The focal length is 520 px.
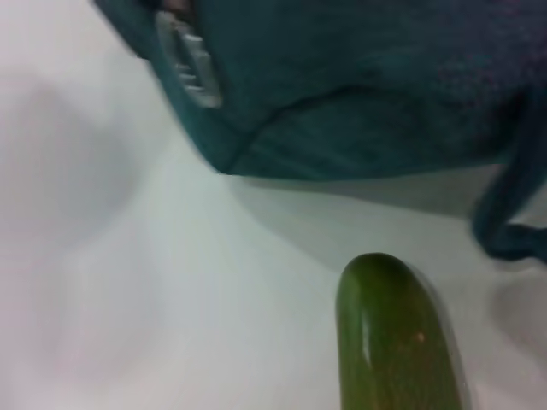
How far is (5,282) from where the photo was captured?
0.596 feet

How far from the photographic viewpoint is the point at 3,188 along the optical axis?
0.205 m

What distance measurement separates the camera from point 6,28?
0.864 ft

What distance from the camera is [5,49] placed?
0.838ft
